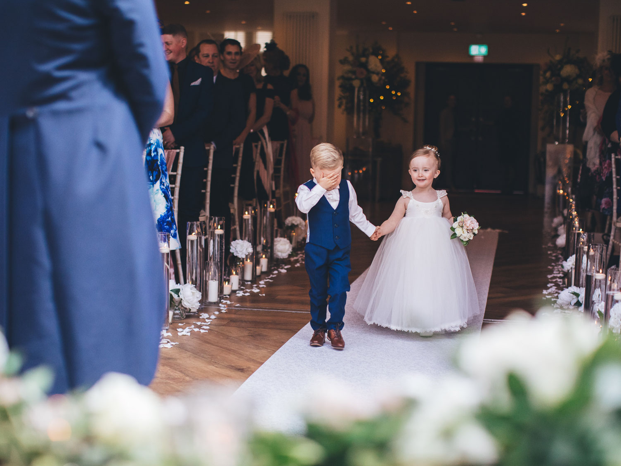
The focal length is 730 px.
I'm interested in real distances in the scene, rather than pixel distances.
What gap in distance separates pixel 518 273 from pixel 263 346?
3.12 m

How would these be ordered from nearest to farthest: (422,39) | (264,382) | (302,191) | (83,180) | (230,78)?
(83,180), (264,382), (302,191), (230,78), (422,39)

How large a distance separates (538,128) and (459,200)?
3513 millimetres

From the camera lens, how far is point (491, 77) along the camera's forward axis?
51.7 ft

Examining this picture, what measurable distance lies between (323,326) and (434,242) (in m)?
0.80

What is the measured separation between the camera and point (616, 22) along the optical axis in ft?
34.3

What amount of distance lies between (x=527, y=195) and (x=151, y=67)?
14.6m

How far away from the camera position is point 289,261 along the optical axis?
655 cm

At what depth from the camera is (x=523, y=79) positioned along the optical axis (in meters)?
15.7

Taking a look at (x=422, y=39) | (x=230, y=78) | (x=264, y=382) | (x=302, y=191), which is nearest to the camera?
(x=264, y=382)

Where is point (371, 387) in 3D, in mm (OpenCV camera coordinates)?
(260, 659, 3128)

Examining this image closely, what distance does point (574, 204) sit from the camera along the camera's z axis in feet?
22.1

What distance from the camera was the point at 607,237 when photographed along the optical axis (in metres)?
6.65

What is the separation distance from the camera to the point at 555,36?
606 inches

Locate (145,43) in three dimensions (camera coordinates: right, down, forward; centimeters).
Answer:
(-30, -34, 133)

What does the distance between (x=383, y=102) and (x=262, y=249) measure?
7.49 meters

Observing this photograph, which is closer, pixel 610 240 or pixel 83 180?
pixel 83 180

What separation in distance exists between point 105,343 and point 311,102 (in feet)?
26.5

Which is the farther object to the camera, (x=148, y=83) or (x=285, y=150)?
(x=285, y=150)

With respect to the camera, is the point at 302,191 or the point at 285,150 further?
the point at 285,150

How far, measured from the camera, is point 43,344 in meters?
1.31

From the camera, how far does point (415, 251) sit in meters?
4.05

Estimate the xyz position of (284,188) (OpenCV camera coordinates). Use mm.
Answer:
(-277, -462, 7674)
